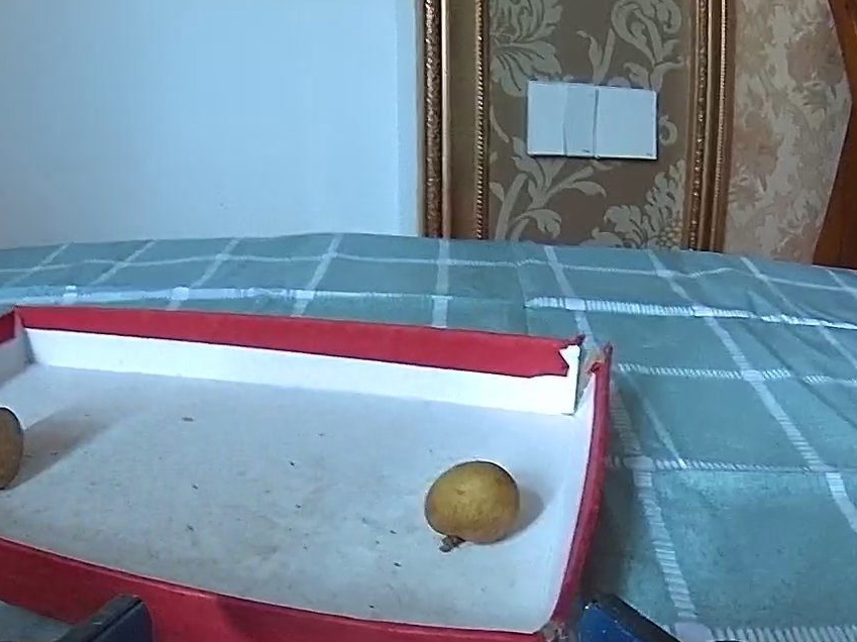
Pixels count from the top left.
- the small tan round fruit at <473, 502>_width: 30 mm.
